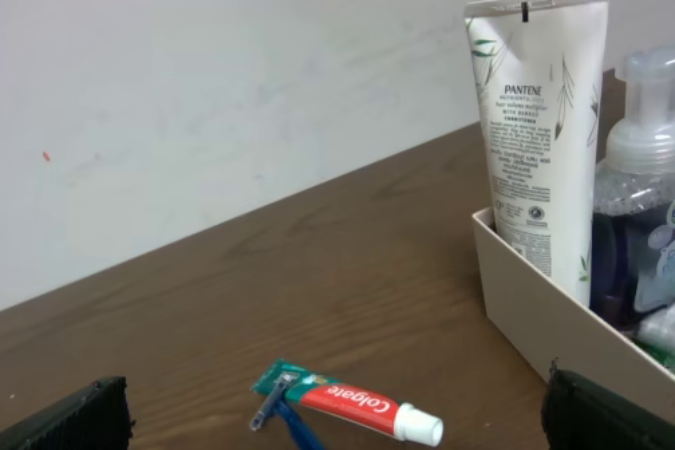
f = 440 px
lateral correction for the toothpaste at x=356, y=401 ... right
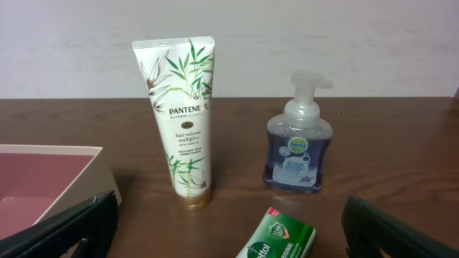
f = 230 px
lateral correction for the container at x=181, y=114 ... left
